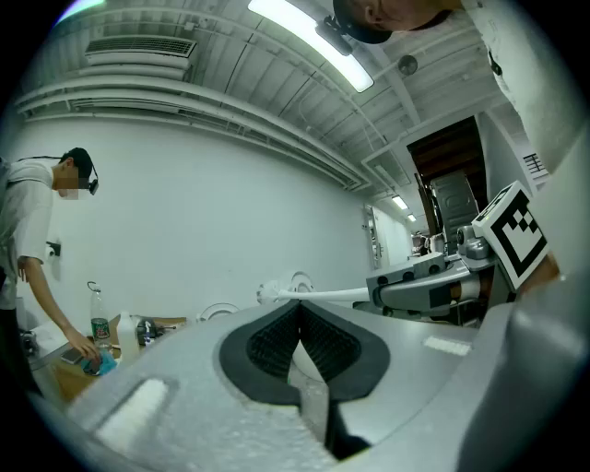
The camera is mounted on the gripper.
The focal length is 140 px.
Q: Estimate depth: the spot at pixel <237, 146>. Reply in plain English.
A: The camera is separated from the spot at pixel <237, 146> by 1.427 meters.
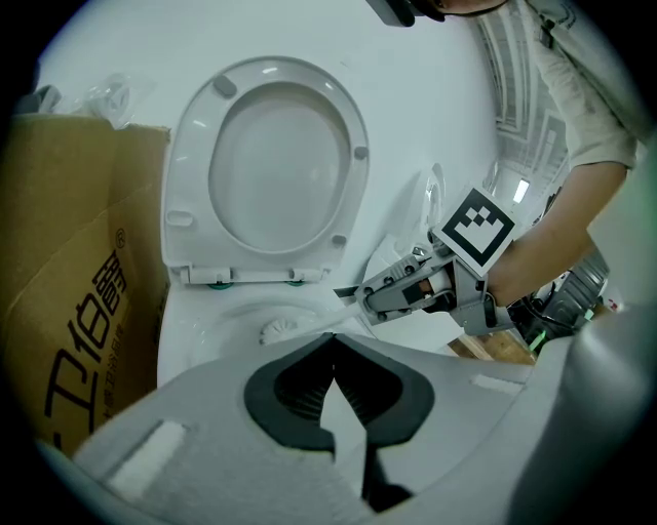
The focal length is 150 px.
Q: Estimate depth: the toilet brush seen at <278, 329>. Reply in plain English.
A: The camera is separated from the toilet brush seen at <278, 329> by 0.346 meters.
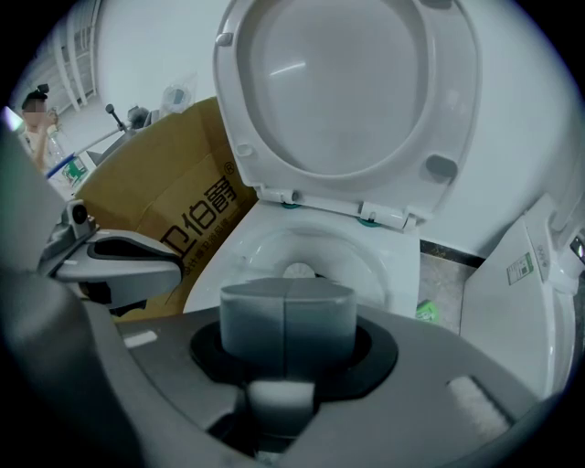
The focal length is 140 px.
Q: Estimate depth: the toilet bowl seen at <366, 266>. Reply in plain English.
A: The camera is separated from the toilet bowl seen at <366, 266> by 0.251 meters.
